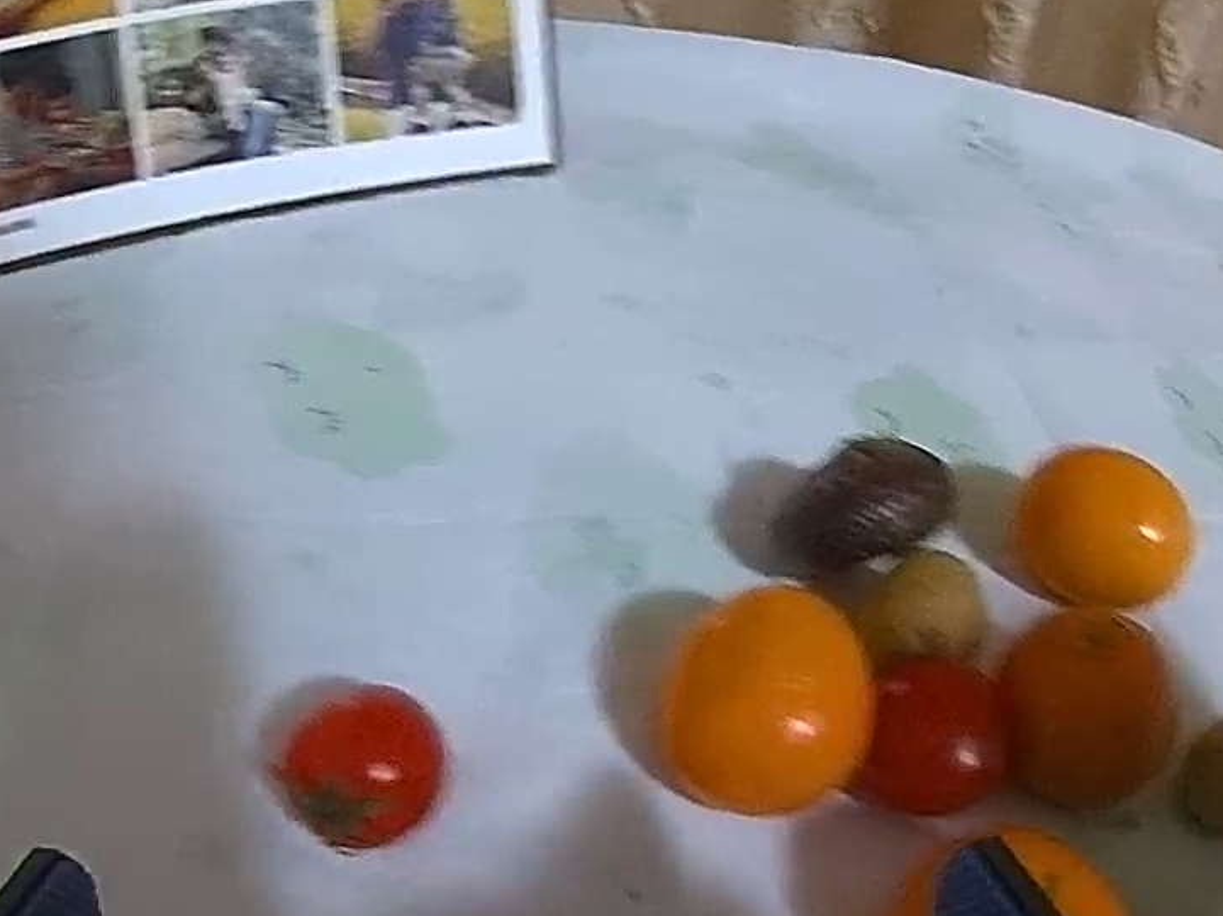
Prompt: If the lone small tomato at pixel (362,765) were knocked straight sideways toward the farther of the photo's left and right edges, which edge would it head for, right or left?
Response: Right.

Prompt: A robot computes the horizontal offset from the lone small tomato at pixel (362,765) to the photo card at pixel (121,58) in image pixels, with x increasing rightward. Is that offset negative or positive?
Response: Negative.

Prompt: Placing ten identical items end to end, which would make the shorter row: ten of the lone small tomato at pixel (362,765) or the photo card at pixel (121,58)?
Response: The lone small tomato.

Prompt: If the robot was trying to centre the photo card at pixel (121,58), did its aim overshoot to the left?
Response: No.

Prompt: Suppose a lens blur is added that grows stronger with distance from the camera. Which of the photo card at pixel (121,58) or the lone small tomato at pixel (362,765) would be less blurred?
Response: The lone small tomato.

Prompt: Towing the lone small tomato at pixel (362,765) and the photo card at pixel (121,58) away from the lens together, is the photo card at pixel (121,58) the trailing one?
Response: No.

